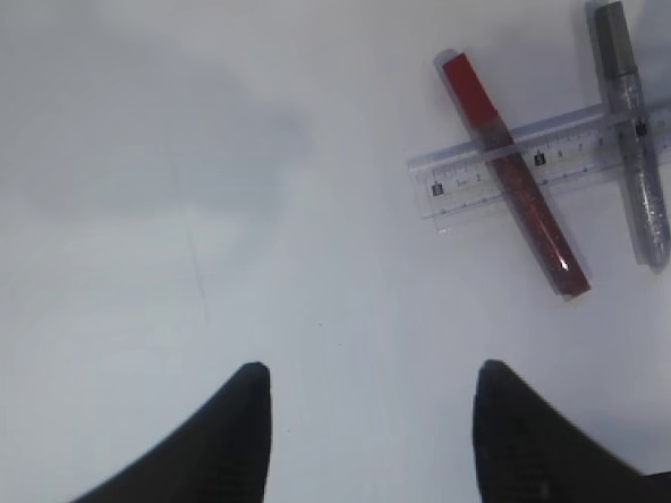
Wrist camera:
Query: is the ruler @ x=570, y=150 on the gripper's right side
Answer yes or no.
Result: yes
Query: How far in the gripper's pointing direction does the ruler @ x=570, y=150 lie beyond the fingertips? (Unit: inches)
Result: ~6.6 inches
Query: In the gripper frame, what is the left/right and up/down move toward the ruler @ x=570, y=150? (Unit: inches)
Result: right: 3.8 inches, up: 0.9 inches
